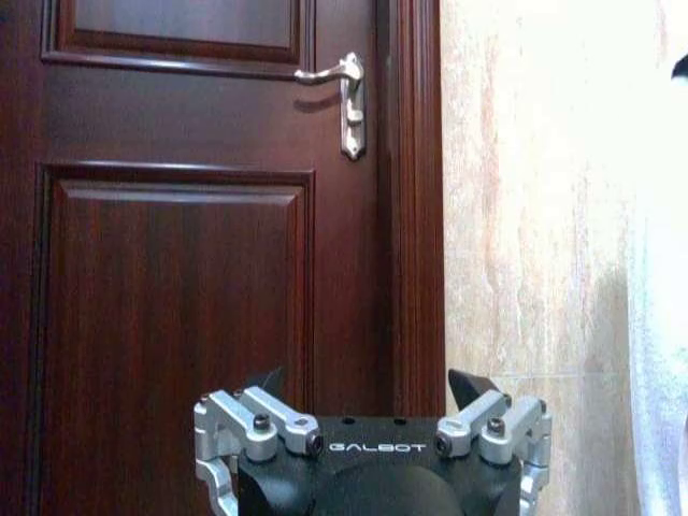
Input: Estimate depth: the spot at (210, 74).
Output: 23.9 in
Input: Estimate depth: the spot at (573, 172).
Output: 23.0 in
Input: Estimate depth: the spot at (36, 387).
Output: 21.2 in
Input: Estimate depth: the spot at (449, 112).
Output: 22.1 in
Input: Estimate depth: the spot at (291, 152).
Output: 24.4 in
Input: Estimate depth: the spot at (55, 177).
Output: 22.0 in
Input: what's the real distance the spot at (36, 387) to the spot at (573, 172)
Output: 35.8 in
